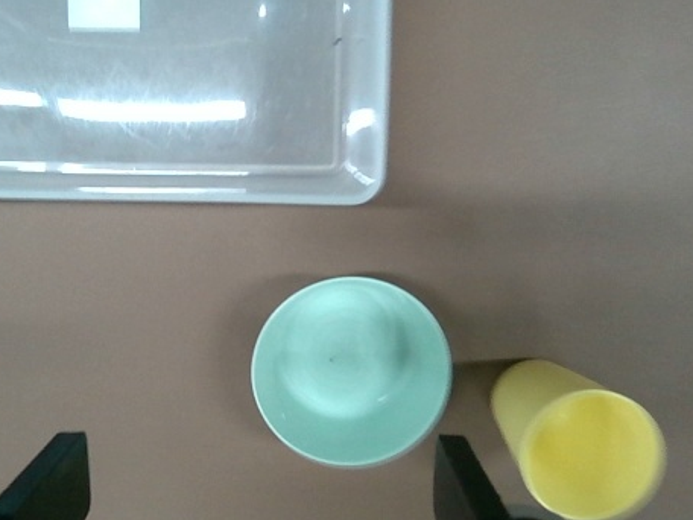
**Give me the side offset to the box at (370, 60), measured from the fingertips.**
4.7 cm right

**Give me the side offset to the cup, measured from the fingertips.**
18.8 cm right

**Give me the side offset to the bowl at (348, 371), measured from the fingertips.**
4.4 cm right

**How far forward until the jaws are level with the box?**
15.5 cm

**What is the vertical displacement of the box from the gripper axis in the gripper's frame?**
14.6 cm up

